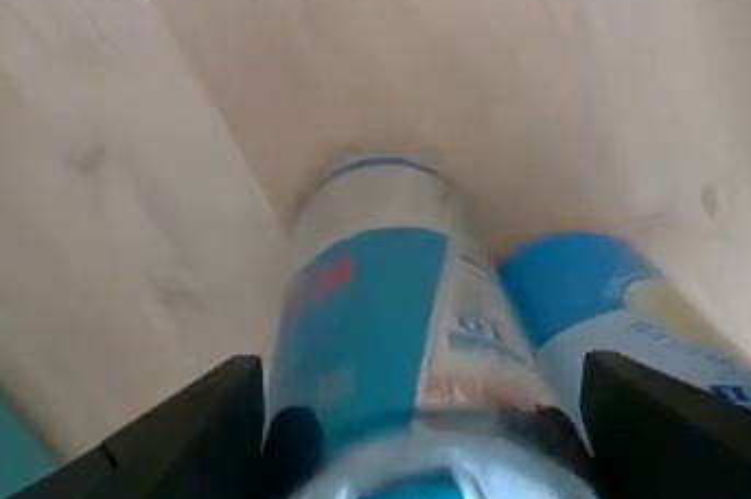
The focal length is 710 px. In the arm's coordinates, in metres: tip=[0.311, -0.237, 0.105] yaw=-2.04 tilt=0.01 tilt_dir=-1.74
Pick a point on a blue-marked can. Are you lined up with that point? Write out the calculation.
Blue-marked can: at (403, 408)
Where the gripper would land: (421, 381)
Error right in the picture ≈ -0.005 m
Error up in the picture ≈ 0.007 m, after correcting for the viewing angle (in raw pixels, the point is below the landing spot)
Picture right, in the arm's axes = (cos(yaw), sin(yaw)) = (cos(-2.04), sin(-2.04)) = (-0.452, -0.892)
Picture up, in the arm's axes = (-sin(yaw), cos(yaw)) = (0.892, -0.452)
Move = error right × picture right + error up × picture up = -0.005 × (-0.452, -0.892) + 0.007 × (0.892, -0.452) = (0.009, 0.001) m
New position = tip + move = (0.311, -0.237) + (0.009, 0.001) = (0.320, -0.236) m
Distance to move = √(0.009² + 0.001²) = 0.009 m
Lined up (within 0.02 m)? 0.009 < 0.02, so yes
